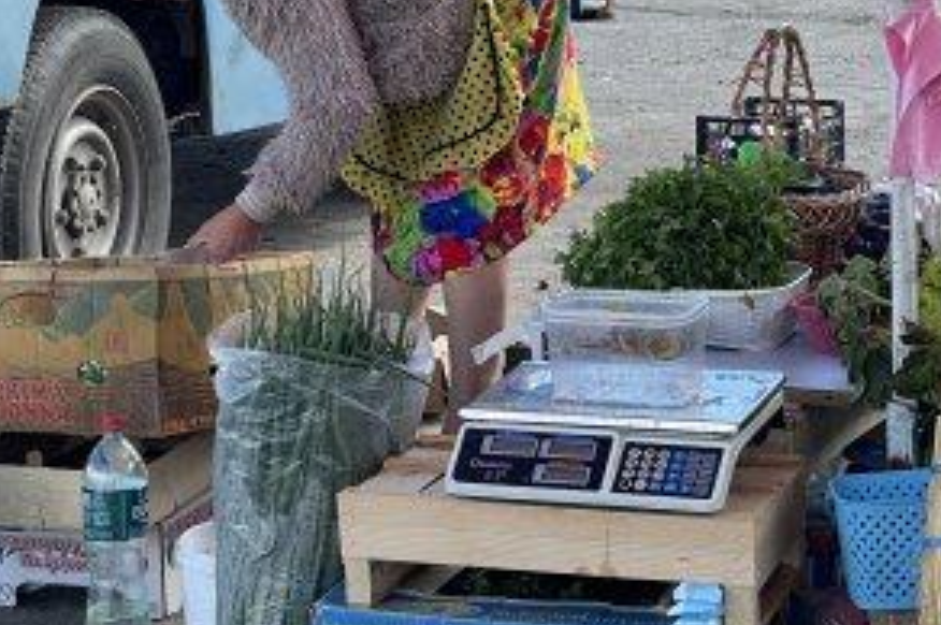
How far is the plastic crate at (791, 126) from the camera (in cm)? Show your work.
Opposite edges: (694, 130), (846, 132)
True span ≈ 37.7 cm
Span in pixels = sqrt((846 - 694)^2 + (132 - 130)^2) = 152 px
Focal length ≈ 2320 px
Distance = focal length * true span / span in pixels = 2320 * 37.7 / 152 = 575.4 cm
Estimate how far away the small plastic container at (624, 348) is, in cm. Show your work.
Opposite edges: (543, 346), (703, 346)
True span ≈ 30.4 cm
Span in pixels = 703 - 543 = 160 px
Distance = focal length * true span / span in pixels = 2320 * 30.4 / 160 = 440.8 cm
